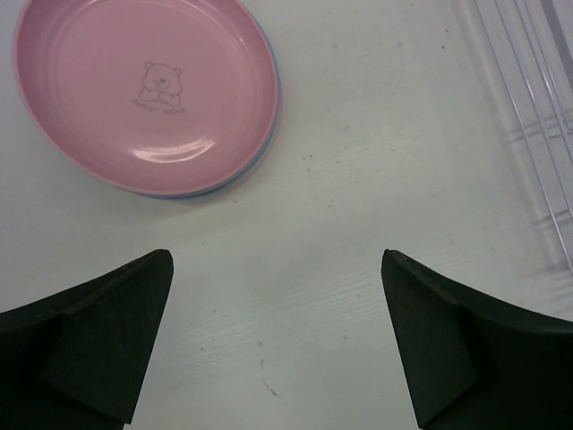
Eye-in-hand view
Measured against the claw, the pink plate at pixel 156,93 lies left.
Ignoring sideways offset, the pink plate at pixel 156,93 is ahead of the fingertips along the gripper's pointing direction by 20.9 cm.
